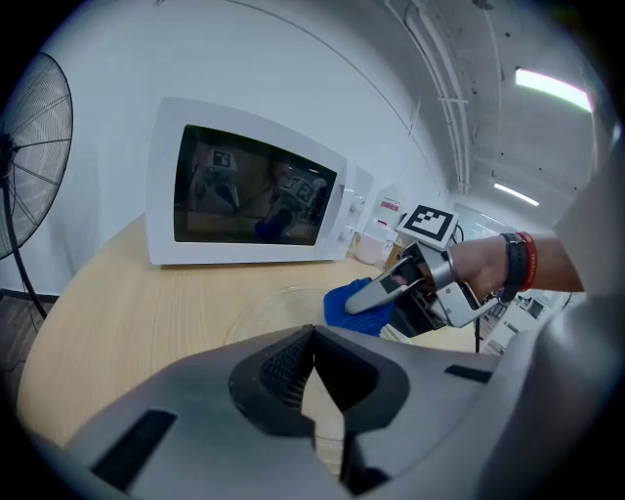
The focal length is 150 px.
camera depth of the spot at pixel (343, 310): 187 mm
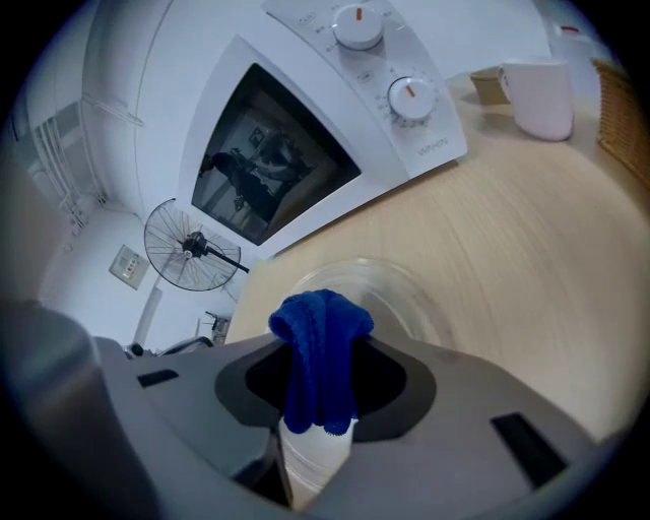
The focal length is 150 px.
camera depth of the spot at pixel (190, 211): 249 mm
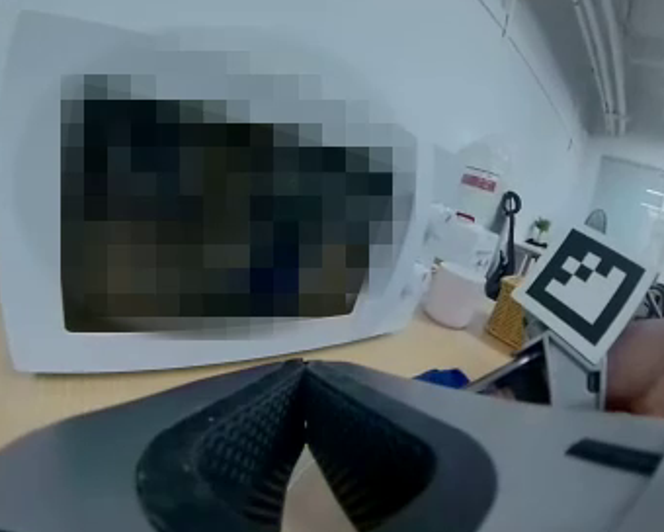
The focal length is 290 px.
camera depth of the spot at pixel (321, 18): 816 mm
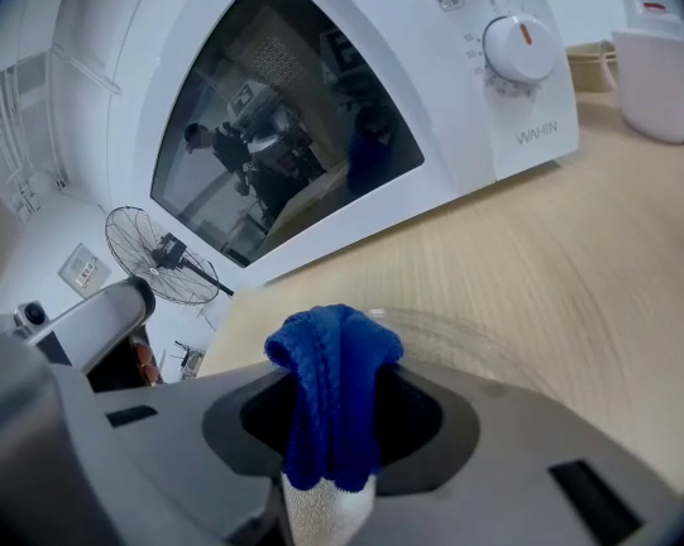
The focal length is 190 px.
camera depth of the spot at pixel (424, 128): 98 mm
